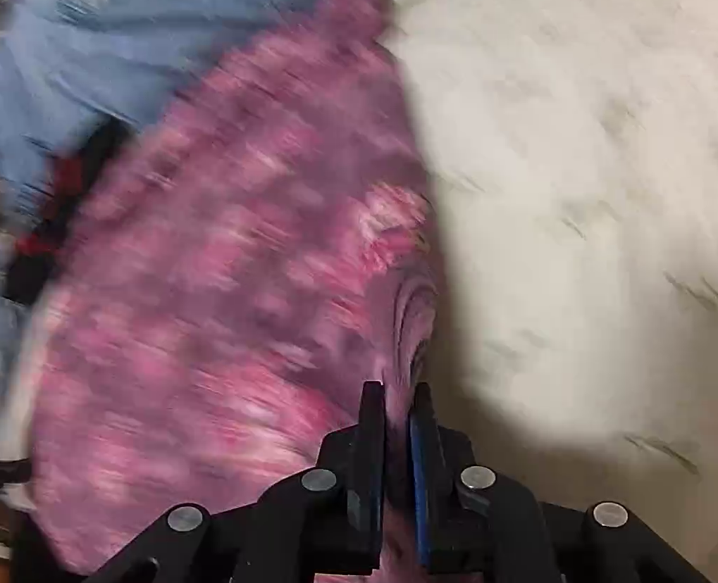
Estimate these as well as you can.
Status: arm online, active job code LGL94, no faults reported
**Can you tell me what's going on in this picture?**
A black gripper is pinching a piece of patterned purple and pink fabric over a pale surface, with some blue cloth in the upper left.

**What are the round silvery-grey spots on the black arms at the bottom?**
They look like metal pins or screw heads on the gripper.

**Checking: how far is the spot at <225, 530> from my camera right now?**
I'd estimate 0.069 m.

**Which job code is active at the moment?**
LGL94

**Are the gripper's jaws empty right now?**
No, they're holding something.

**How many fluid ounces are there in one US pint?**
16 fluid ounces

